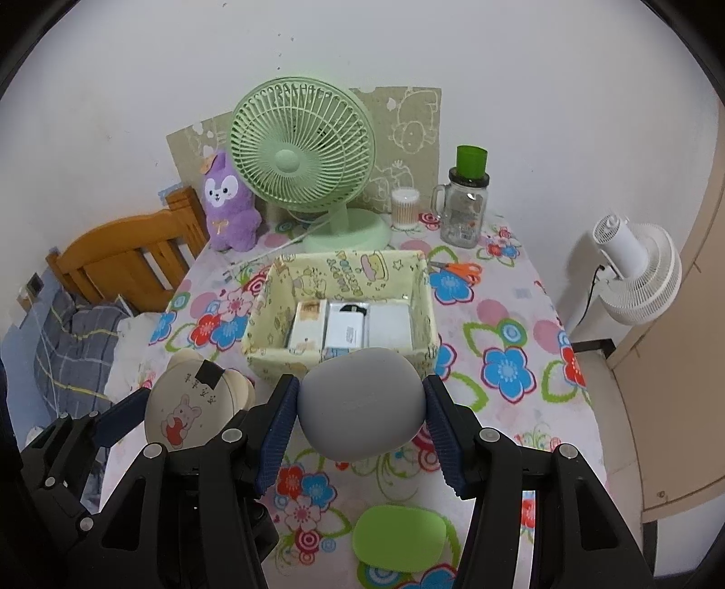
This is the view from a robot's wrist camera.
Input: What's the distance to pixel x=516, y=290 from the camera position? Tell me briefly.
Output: 41.5 cm.
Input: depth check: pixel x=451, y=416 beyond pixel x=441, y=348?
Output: nope
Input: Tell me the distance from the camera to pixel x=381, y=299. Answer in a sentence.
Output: It's roughly 39.7 cm from the lens.
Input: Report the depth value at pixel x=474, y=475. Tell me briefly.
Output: 6.3 cm.
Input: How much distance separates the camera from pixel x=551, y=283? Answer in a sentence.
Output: It's 74.1 cm away.
